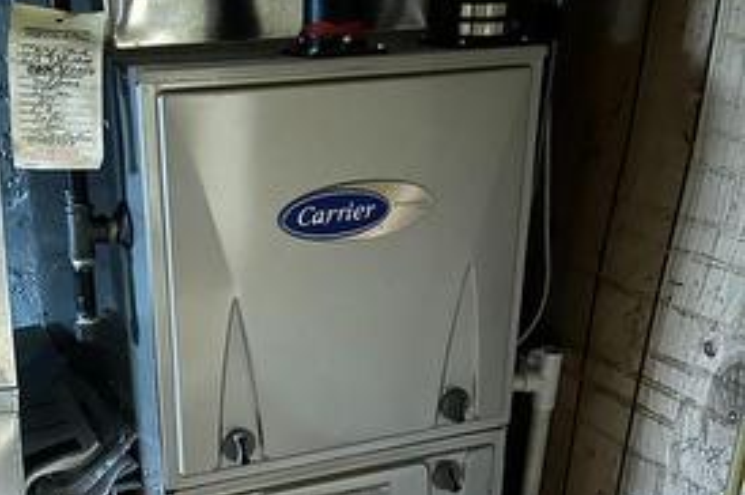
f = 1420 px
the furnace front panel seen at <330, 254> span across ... 0.56 metres
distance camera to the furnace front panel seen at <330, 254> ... 1.84 metres
